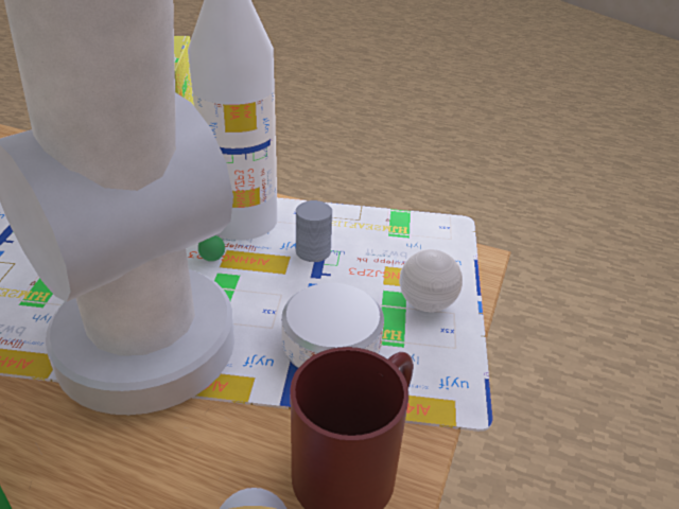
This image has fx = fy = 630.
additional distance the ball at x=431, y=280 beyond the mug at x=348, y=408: 9.0 centimeters.
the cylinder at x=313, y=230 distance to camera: 60.2 centimeters.
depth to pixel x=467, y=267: 62.9 centimeters.
